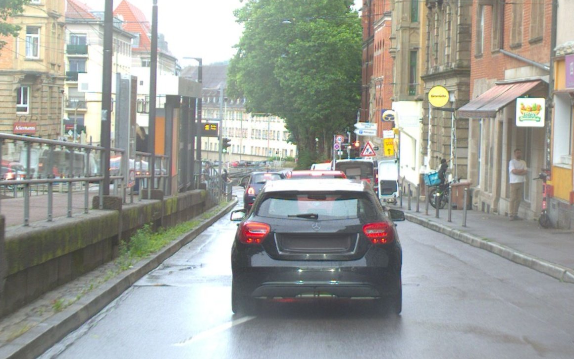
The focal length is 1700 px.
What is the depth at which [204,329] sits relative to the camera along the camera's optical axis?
16.3 m

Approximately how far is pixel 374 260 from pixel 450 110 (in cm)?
5478

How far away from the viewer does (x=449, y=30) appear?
235 feet

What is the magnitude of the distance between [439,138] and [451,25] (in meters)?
6.51

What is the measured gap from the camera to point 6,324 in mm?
14294

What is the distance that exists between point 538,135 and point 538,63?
2064mm

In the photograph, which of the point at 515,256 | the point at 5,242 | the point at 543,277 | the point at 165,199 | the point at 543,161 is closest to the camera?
the point at 5,242

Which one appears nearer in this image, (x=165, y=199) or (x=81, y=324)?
(x=81, y=324)

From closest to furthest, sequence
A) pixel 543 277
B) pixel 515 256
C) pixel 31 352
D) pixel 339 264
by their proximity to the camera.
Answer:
pixel 31 352 → pixel 339 264 → pixel 543 277 → pixel 515 256

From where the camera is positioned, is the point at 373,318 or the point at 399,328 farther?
the point at 373,318

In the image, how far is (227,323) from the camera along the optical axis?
1648 cm

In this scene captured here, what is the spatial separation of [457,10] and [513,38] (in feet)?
61.2

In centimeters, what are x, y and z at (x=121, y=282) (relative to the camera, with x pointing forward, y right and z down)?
(2000, -195, 120)

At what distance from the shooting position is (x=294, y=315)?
666 inches

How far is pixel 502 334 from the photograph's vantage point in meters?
15.4

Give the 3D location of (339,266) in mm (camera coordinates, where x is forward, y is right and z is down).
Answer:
(16514, 509, 838)

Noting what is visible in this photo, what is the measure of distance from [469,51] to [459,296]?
4602cm

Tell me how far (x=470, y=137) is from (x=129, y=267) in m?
36.2

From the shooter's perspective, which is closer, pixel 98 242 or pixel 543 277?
pixel 98 242

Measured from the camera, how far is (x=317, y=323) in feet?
54.6

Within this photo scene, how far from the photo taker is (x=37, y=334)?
1348cm

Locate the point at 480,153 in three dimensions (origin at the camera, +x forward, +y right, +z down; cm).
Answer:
(6198, 707, -93)

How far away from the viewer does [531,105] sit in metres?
40.9
